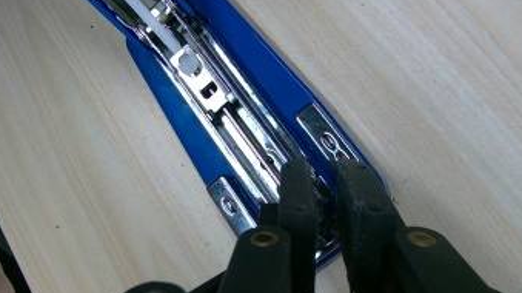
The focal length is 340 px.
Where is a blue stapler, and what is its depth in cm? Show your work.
Pixel: (251, 122)
Edges: (178, 138), (278, 57)
Apparent size = sqrt((278 - 178)**2 + (138 - 57)**2) = 129 px
True size ~ 5.5 cm
Distance = focal length * true size / apparent size = 340 * 5.5 / 129 = 14.5 cm
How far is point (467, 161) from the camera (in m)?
0.126
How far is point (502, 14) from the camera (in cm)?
13.0
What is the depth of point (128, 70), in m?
0.161
